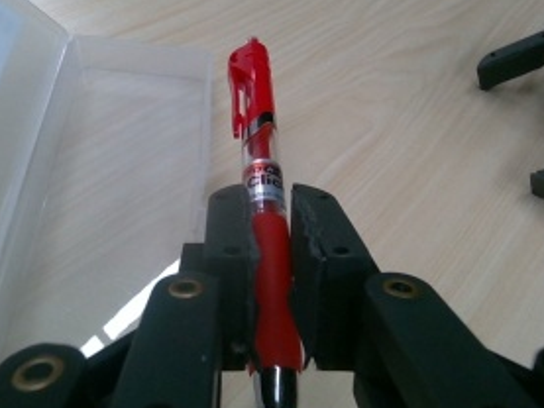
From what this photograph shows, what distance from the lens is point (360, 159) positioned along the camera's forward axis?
23.2 cm

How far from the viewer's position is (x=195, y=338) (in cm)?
6.0

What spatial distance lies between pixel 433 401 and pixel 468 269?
0.176 m

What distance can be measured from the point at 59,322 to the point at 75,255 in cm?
2.7

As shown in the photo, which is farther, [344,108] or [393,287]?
[344,108]

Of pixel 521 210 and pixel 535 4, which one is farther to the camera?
pixel 535 4

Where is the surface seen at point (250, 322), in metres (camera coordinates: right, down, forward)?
(-0.004, 0.023, 0.084)

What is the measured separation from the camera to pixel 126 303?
16.3cm

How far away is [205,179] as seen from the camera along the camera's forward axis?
0.655 feet

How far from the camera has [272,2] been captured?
287 millimetres

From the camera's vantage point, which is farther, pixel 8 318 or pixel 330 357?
pixel 8 318

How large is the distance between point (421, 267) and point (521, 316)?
4.9cm

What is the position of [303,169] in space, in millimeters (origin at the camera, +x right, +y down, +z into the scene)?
(15, -18, 219)

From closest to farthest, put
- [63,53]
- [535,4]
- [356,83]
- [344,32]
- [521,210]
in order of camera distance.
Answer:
[63,53], [521,210], [356,83], [344,32], [535,4]

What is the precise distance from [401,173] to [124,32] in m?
0.176

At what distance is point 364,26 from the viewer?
29.8 cm

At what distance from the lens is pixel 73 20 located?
0.770 feet

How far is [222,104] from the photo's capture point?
22.9cm

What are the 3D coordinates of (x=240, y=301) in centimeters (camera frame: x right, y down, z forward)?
(-0.6, 1.8, 8.1)

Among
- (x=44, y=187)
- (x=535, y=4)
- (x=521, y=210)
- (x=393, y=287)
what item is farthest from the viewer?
(x=535, y=4)

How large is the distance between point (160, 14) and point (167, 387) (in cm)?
25.2

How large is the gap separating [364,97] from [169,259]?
6.09 inches

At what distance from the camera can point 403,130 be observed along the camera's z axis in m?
0.252
